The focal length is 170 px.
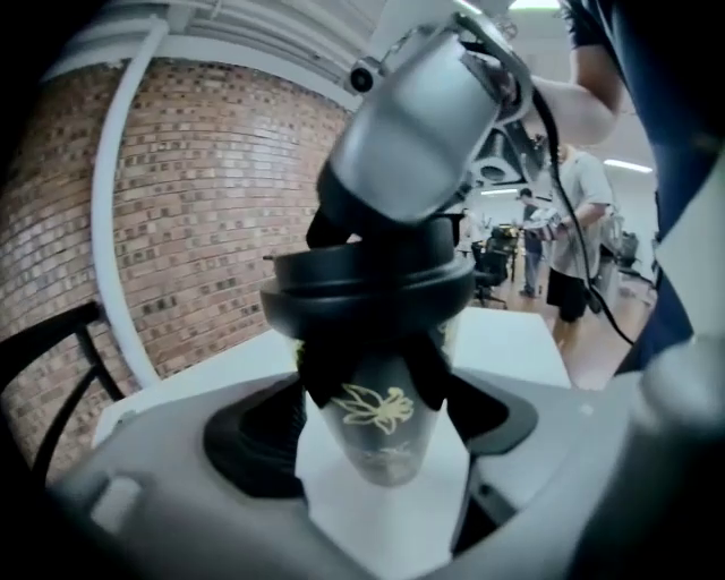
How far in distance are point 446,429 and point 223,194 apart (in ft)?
3.929

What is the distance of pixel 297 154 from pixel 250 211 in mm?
542

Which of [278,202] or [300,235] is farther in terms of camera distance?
[300,235]

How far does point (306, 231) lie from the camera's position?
1.107m

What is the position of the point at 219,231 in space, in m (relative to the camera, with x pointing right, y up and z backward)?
(-0.771, 0.293, -0.694)

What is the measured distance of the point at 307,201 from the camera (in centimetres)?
108.4

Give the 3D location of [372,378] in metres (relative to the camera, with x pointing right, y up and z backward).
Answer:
(0.002, -0.045, -0.078)

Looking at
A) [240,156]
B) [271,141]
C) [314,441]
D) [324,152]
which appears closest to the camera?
[314,441]

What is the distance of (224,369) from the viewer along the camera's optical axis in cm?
25.6

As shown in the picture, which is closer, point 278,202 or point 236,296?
point 236,296

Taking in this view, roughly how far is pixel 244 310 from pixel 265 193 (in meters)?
0.706

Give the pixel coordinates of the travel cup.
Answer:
(380,414)

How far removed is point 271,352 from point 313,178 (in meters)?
1.227

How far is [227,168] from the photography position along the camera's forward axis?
0.652 m

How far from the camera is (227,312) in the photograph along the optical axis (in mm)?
760

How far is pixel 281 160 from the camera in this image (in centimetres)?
88.1

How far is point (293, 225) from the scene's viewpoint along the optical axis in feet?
3.388

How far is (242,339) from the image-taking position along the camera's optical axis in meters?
0.830
